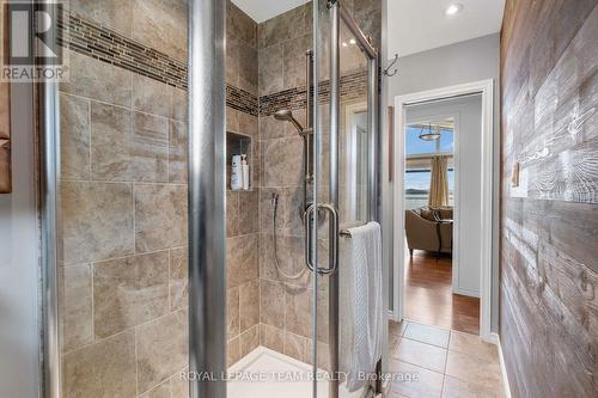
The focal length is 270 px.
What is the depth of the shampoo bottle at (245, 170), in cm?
186.8
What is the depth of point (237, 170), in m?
1.844
